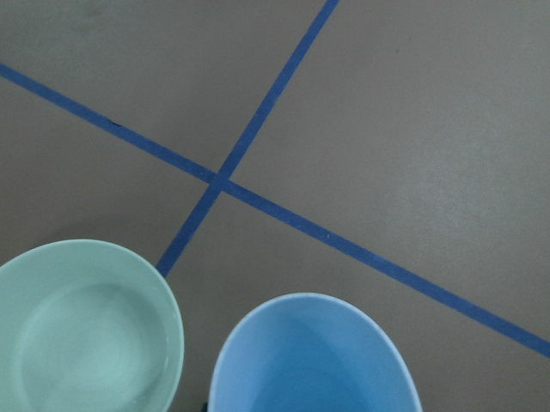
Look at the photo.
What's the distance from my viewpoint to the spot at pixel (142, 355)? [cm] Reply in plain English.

24.2cm.

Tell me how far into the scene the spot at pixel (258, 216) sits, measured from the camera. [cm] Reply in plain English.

Approximately 28.3cm.

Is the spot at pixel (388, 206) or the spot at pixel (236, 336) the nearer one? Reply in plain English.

I'd say the spot at pixel (236, 336).

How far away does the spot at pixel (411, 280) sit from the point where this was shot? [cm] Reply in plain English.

The depth is 27.2cm.

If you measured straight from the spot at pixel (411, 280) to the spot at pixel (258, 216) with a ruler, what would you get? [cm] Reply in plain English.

approx 11.4cm

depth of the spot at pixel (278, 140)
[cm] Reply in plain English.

The spot at pixel (278, 140) sits about 30.7cm away.

